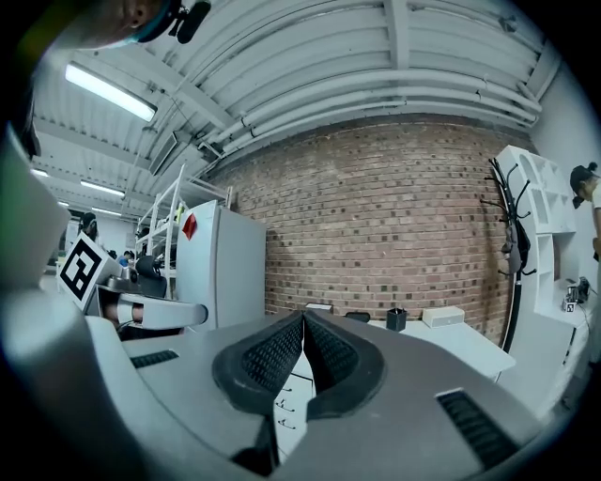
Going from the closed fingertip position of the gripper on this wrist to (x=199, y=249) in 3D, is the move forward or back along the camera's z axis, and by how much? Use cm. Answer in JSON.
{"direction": "forward", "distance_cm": 65.6}

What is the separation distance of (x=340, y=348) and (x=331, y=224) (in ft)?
3.48

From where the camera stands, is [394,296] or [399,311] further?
[394,296]

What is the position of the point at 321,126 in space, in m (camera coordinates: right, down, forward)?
(0.192, -1.218, 1.259)

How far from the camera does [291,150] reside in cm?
134.9

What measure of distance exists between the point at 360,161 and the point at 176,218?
5.851ft

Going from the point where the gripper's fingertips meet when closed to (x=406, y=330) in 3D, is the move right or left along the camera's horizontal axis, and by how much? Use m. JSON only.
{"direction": "right", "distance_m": 0.620}

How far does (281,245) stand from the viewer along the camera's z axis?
1246 millimetres

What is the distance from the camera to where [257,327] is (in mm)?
81

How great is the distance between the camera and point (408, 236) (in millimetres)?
870

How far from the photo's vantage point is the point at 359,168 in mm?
1059

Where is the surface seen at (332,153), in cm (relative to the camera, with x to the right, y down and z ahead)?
(26.9, -80.2, 116.6)

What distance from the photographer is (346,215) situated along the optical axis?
105.6 centimetres

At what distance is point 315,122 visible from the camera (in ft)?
4.10

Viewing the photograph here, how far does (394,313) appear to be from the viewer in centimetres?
74.1

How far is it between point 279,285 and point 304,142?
4.707 feet

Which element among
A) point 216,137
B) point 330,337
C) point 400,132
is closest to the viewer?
point 330,337

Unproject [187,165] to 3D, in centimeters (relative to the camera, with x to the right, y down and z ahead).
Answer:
(-176.7, -115.0, 165.7)

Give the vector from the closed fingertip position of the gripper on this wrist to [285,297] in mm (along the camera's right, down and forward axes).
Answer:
(-151, 429, 1062)

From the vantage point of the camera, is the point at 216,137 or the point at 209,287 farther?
the point at 216,137

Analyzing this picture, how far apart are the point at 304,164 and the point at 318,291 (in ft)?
3.76

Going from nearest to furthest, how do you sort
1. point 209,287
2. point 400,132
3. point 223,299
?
1. point 209,287
2. point 223,299
3. point 400,132

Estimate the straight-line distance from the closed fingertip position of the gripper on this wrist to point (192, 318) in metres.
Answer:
0.12

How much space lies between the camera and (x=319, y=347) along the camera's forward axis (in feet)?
0.29

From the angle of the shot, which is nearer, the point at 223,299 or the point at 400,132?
the point at 223,299

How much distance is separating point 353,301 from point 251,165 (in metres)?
1.79

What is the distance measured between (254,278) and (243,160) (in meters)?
1.53
